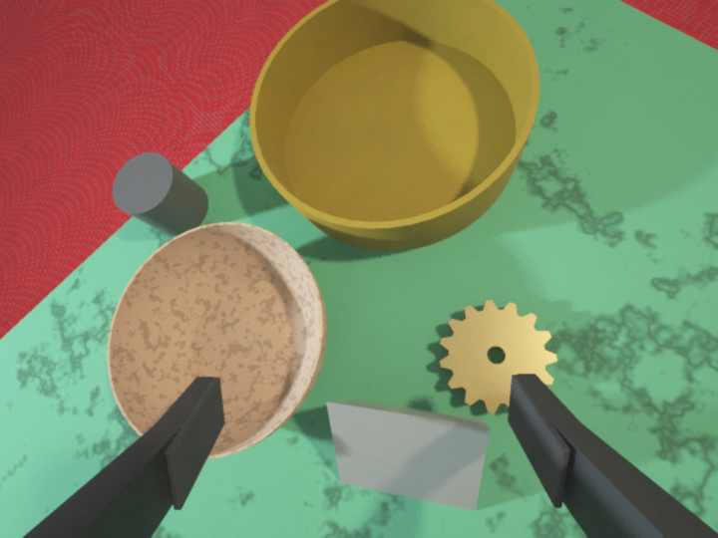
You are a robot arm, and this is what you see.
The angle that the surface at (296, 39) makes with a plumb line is 2°.
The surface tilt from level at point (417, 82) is 0°.
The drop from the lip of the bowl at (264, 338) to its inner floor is 3.7 centimetres.
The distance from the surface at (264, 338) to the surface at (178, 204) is 8.7 centimetres.
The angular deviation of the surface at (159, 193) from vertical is 89°.
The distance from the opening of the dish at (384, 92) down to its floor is 3.6 centimetres.
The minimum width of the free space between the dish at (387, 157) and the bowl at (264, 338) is 1.6 centimetres.
